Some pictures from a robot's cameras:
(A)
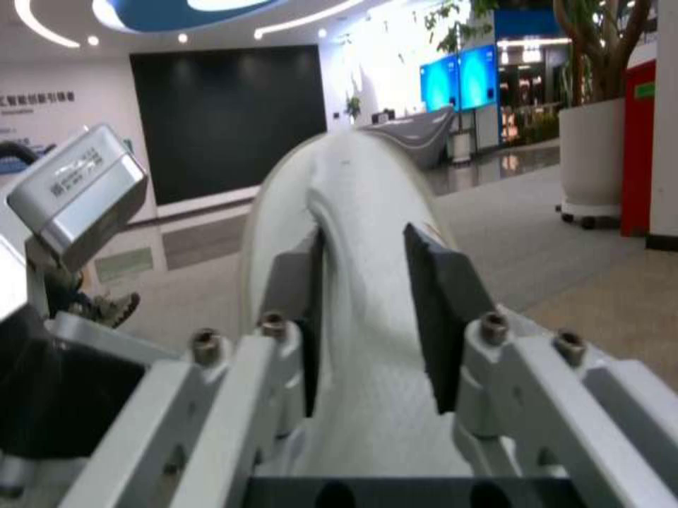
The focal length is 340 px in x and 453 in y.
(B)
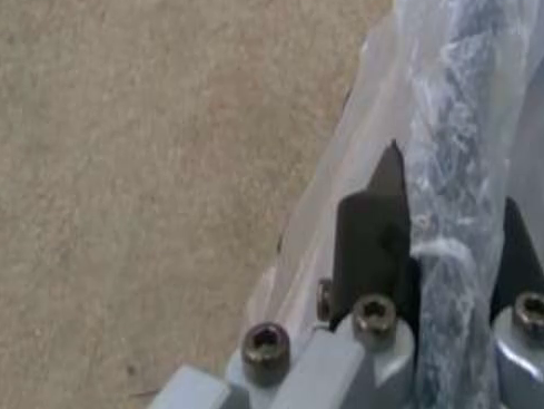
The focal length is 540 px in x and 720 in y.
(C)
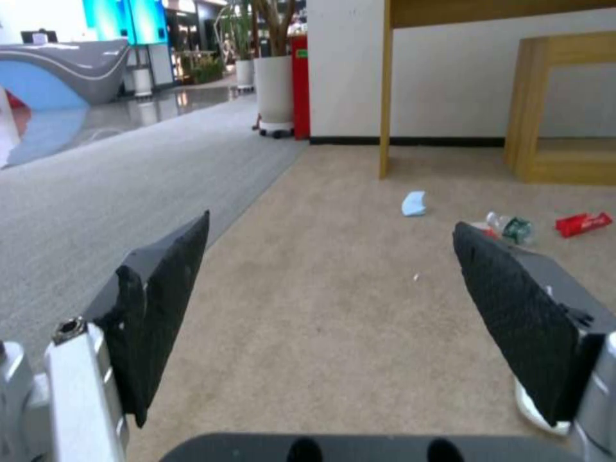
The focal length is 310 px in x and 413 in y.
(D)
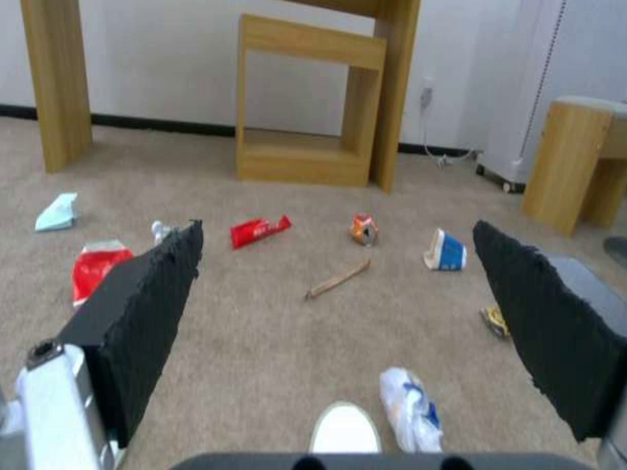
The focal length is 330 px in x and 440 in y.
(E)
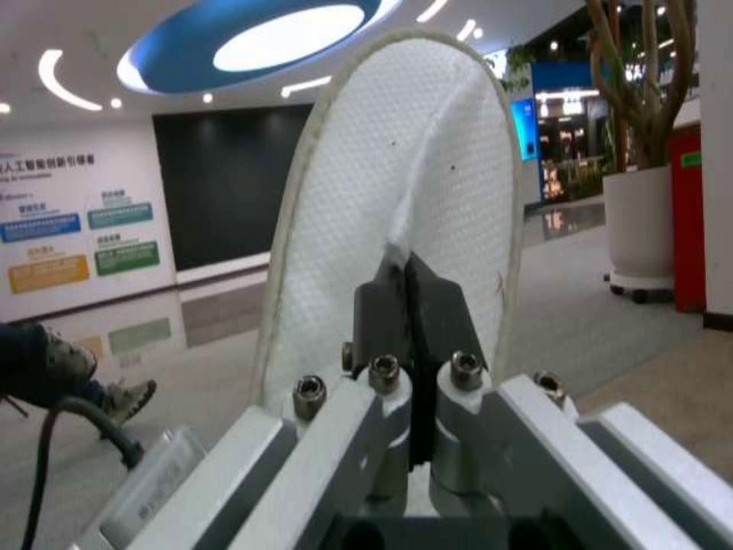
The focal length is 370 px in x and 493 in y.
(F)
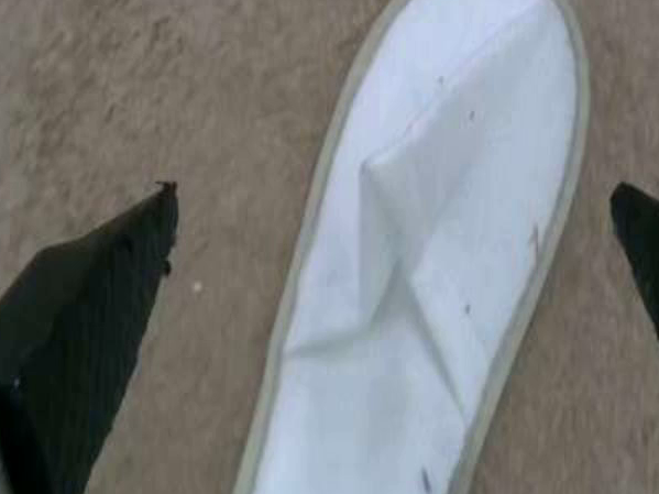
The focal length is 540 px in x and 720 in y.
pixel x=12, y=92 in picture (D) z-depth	1.58 m.
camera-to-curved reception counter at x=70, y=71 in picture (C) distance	5.48 m.
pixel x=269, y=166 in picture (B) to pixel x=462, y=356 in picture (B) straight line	0.37 m.
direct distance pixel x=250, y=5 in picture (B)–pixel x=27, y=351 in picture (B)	0.28 m.
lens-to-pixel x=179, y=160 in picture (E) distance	5.64 m.
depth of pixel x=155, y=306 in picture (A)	1.96 m.
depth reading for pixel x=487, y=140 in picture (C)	1.96 m.
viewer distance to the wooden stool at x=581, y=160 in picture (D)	1.32 m.
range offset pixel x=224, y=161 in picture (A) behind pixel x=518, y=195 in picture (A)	2.63 m.
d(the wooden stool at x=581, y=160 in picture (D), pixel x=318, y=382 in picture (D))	1.37 m.
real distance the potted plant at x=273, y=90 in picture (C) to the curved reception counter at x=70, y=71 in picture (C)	5.16 m.
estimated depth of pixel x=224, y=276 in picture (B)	0.43 m.
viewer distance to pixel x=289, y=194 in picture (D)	1.32 m.
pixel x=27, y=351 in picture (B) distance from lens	0.40 m.
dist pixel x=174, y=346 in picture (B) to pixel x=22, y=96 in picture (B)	0.19 m.
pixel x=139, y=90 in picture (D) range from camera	1.73 m.
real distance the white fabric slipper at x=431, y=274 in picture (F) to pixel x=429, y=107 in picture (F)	0.05 m.
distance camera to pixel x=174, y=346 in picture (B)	0.41 m.
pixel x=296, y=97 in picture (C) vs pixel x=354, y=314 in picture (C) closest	Pixel x=354, y=314 in picture (C).
